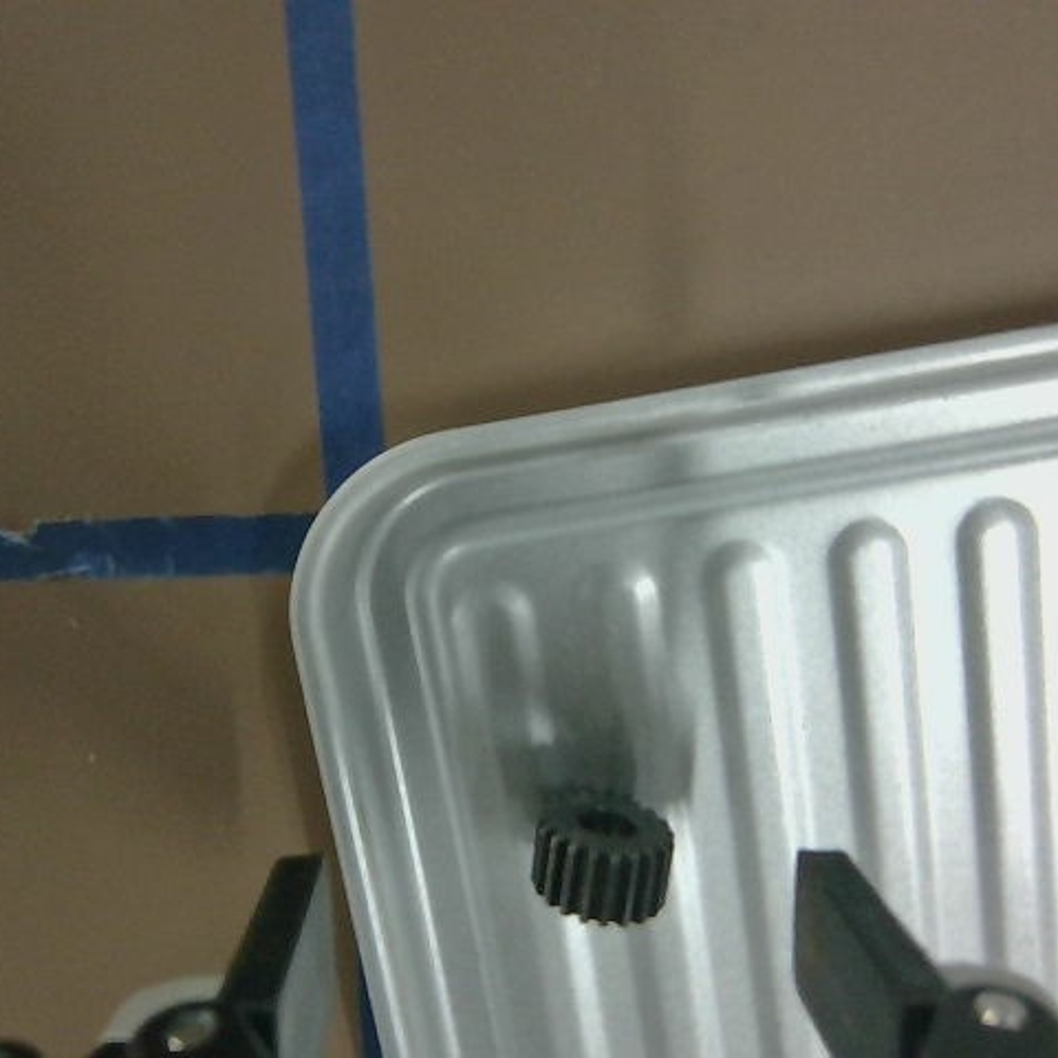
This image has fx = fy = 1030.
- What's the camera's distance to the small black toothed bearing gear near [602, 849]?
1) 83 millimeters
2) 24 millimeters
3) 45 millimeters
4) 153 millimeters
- 4
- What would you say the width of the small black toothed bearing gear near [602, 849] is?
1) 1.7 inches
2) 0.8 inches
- 2
